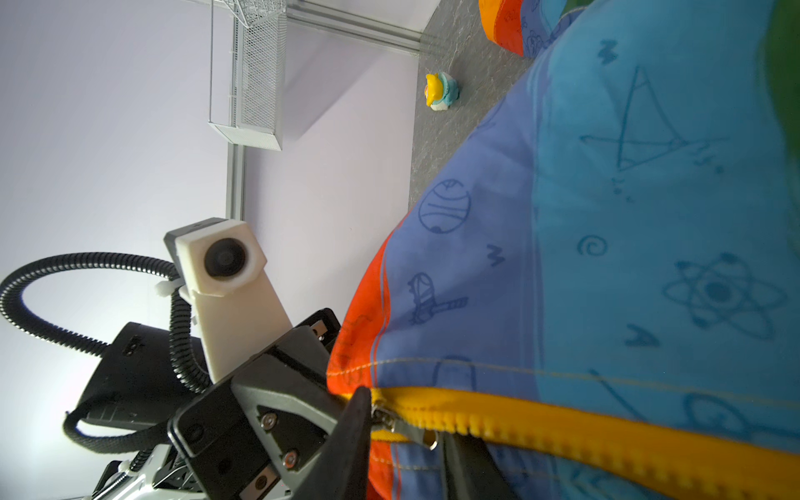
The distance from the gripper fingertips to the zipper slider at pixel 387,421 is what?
Around 1.1 centimetres to the zipper slider at pixel 387,421.
